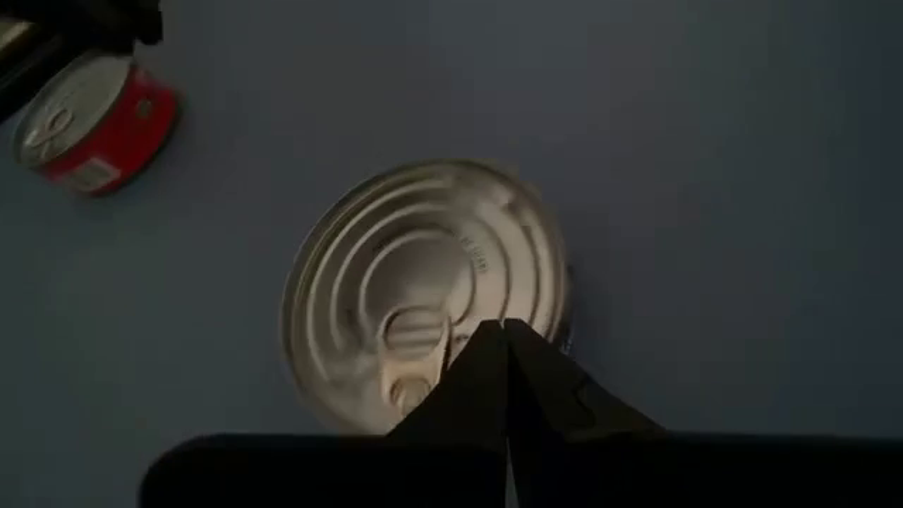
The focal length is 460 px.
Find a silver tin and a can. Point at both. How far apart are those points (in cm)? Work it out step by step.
Silver tin: at (74, 100), depth ~ 25.6 cm
Can: at (431, 254), depth ~ 13.0 cm
Difference across the image ~ 22.5 cm
Depth difference = 25.6 - 13.0 = 12.6 cm
Total distance = sqrt(difference across the image**2 + depth difference**2) = sqrt(22.5**2 + 12.6**2) = 25.8 cm
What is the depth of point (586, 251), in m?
0.15
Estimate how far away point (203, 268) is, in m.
0.21
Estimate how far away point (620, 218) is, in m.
0.15
